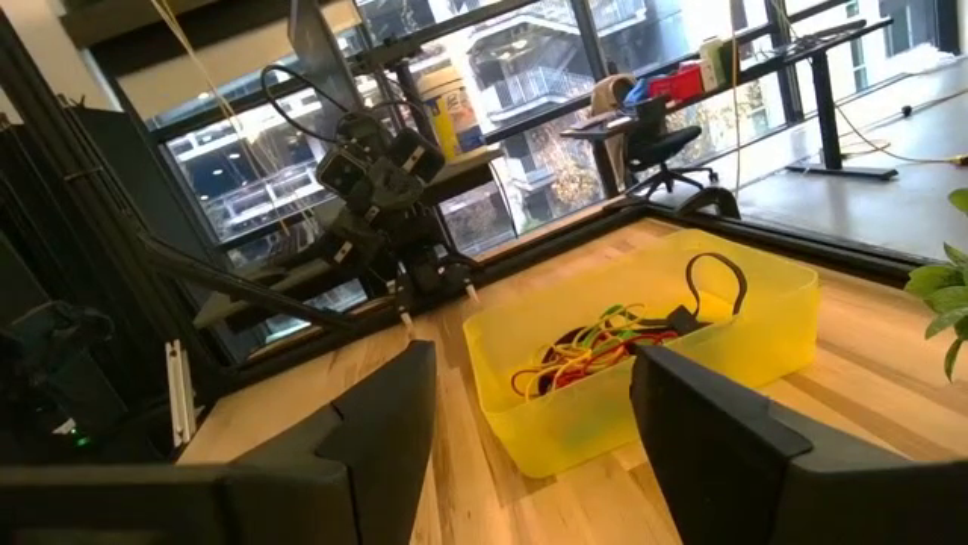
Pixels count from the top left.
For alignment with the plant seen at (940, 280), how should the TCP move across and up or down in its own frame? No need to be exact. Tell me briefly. You'd move 24 centimetres to the right and 4 centimetres down.
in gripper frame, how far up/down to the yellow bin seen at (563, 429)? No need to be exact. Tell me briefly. Shift 16 centimetres down.
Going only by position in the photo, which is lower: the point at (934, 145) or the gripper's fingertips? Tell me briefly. The gripper's fingertips are lower in the photo.
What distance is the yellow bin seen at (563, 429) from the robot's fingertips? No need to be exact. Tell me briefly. I'd put it at 24 centimetres.
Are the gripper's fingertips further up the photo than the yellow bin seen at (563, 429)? Yes.
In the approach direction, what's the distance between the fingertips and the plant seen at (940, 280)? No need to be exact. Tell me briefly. Around 16 centimetres to go.
